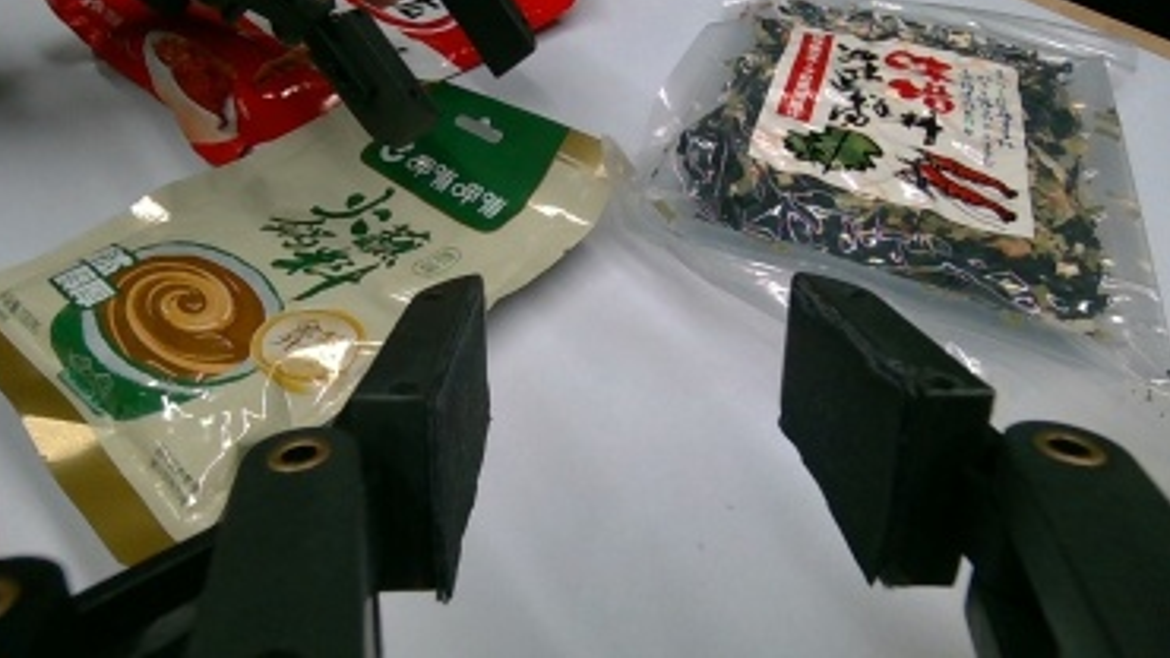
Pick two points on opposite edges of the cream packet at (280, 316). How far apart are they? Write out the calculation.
Real span ≈ 17.8 cm
Edges: (27, 424), (618, 173)
Apparent span = √((618 - 27)² + (424 - 173)²) = 642 px
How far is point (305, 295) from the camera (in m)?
0.217
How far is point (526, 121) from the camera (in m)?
0.248
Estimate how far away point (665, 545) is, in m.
0.169
